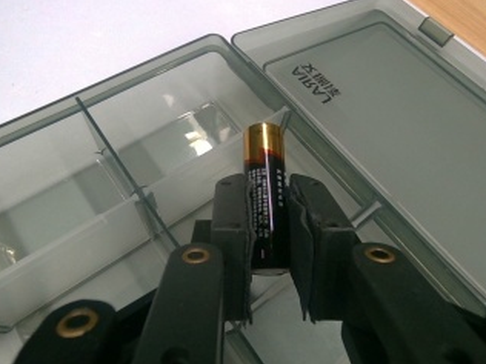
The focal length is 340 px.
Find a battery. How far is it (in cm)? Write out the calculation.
Pixel: (263, 137)
Edges: (262, 123), (271, 273)
Apparent size = √((271 − 262)² + (273 − 123)²) = 150 px
Physical size ≈ 4.3 cm
Depth = focal length × physical size / apparent size = 340 × 4.3 / 150 = 9.7 cm
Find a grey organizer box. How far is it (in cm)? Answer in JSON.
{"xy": [57, 201], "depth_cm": 14.7}
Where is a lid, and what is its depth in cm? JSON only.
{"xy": [449, 138], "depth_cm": 18.0}
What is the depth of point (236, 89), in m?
0.16
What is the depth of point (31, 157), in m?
0.13
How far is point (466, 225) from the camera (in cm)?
15.7
